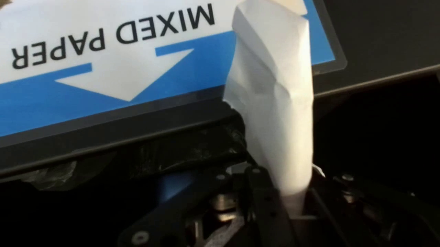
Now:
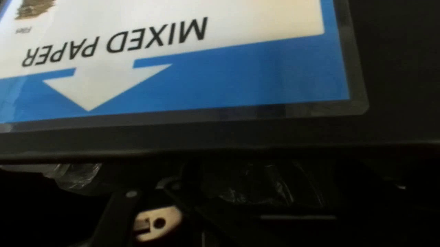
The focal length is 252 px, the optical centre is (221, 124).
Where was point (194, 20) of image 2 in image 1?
[200, 7]
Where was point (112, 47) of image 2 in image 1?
[123, 38]
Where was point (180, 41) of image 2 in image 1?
[193, 27]
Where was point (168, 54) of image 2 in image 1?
[186, 40]
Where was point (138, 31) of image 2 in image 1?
[146, 20]
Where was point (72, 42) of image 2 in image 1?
[70, 36]
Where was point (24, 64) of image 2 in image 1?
[16, 66]
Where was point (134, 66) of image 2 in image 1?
[157, 54]
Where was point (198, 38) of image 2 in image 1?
[210, 23]
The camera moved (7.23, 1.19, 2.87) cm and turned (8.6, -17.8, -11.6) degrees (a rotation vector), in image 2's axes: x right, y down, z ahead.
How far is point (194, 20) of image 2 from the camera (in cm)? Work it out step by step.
Match in image 1: (200, 7)
Lens distortion: small
Without the rotation = (200, 7) rotated by (-8.6, 17.8, 11.6) degrees = (298, 53)
Shift in x = 298 - 194 = 104 px
Pixels from centre = 298 - 221 = 77 px
Depth = (focal length * move right - pixels from centre * move ahead) / shift = (252 * 7.23 - 77 * 2.87) / 104 = (1821.96 - 220.99) / 104 = 1600.97 / 104 = 15.4 cm
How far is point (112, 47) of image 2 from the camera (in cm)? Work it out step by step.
Match in image 1: (123, 38)
Lens distortion: small
Without the rotation = (123, 38) rotated by (-8.6, 17.8, 11.6) degrees = (221, 74)
Shift in x = 221 - 112 = 109 px
Pixels from centre = 221 - 221 = 0 px
Depth = (focal length * move right - pixels from centre * move ahead) / shift = (252 * 7.23 - 0 * 2.87) / 109 = (1821.96 - 0) / 109 = 1821.96 / 109 = 16.7 cm
